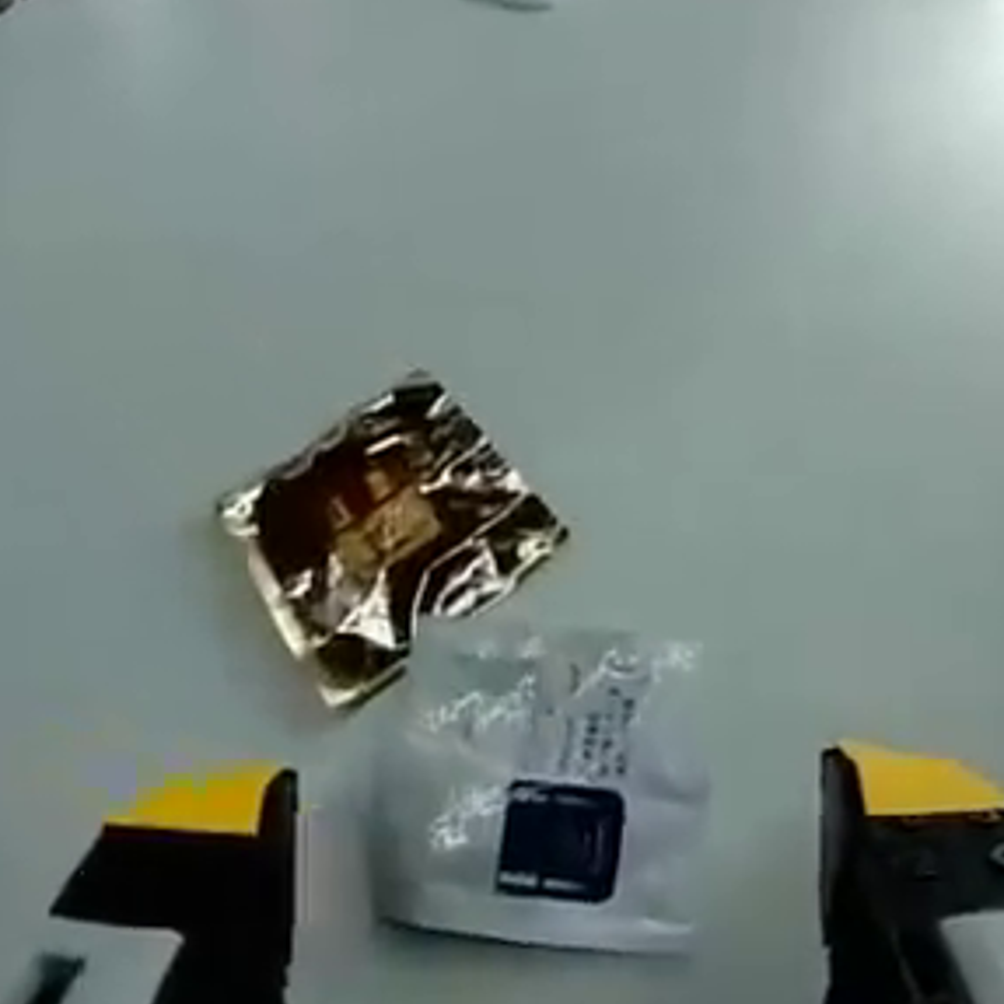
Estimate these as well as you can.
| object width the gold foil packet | 6 cm. |
